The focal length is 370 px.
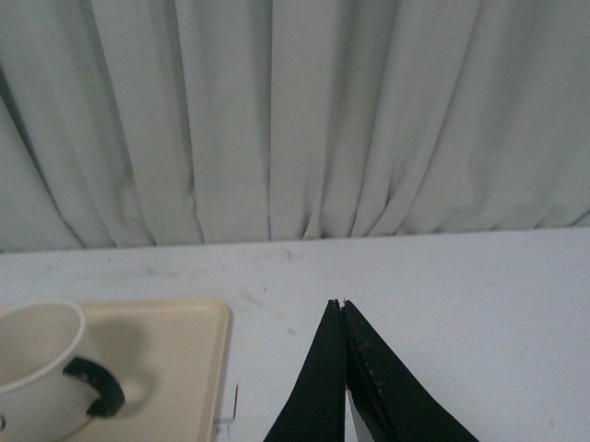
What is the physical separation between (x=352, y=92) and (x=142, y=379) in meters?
0.391

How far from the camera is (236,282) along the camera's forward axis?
508 mm

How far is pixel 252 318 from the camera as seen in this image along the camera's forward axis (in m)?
0.449

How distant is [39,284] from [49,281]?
1.2 centimetres

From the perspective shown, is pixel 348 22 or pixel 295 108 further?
pixel 295 108

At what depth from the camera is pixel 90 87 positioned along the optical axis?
15.89 inches

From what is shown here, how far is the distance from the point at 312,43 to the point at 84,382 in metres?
0.383

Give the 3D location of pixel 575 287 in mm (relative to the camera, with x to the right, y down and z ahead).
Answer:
(384, 86, 498)

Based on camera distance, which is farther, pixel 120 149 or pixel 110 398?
pixel 120 149

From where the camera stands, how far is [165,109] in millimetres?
420

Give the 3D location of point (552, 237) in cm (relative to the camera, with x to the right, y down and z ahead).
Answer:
(42.8, 1.9, 60.5)

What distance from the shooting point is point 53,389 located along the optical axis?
280 millimetres

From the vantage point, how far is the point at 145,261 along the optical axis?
54.6 cm

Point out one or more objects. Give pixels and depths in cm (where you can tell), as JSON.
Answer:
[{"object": "plate", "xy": [180, 342], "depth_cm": 41.4}, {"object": "mug", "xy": [37, 360]}]

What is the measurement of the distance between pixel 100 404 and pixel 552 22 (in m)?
0.593

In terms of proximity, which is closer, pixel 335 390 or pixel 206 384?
pixel 335 390

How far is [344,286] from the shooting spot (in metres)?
0.502

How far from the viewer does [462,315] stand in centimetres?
45.5
